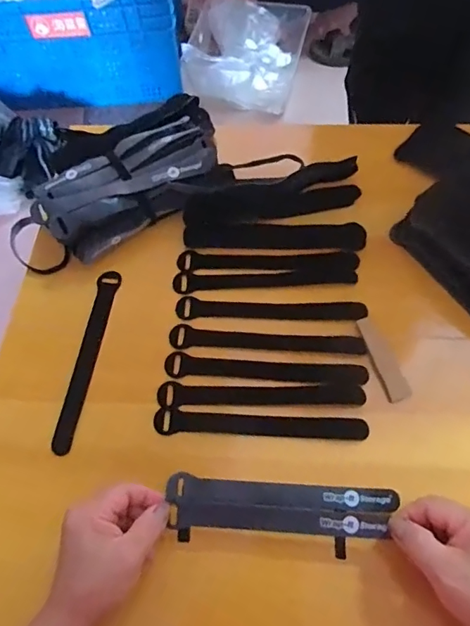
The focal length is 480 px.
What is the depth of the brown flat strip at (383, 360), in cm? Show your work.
Endpoints: (363, 318), (402, 401)
Real size ≈ 9.0 cm
Size in pixels = √((402 − 363)² + (401 − 318)²) = 92 px
Depth = focal length × real size ÷ size in pixels = 480 × 9.0 ÷ 92 = 47.0 cm
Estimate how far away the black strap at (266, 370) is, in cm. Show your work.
Endpoints: (163, 365), (367, 372)
Real size ≈ 20.3 cm
Size in pixels = √((367 − 163)² + (372 − 365)²) = 204 px
Depth = focal length × real size ÷ size in pixels = 480 × 20.3 ÷ 204 = 47.8 cm
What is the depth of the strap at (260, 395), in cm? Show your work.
Endpoints: (156, 394), (365, 394)
Real size ≈ 20.4 cm
Size in pixels = 365 − 156 = 209 px
Depth = focal length × real size ÷ size in pixels = 480 × 20.4 ÷ 209 = 46.9 cm
